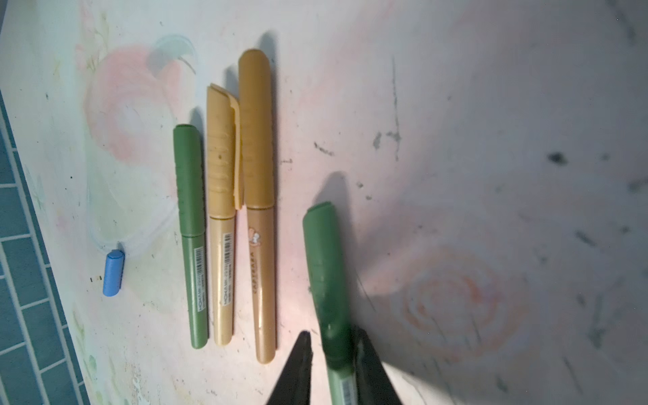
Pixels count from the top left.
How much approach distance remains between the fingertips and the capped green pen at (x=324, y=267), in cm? 0.7
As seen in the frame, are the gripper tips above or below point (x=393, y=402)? above
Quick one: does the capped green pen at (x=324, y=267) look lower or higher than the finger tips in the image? higher
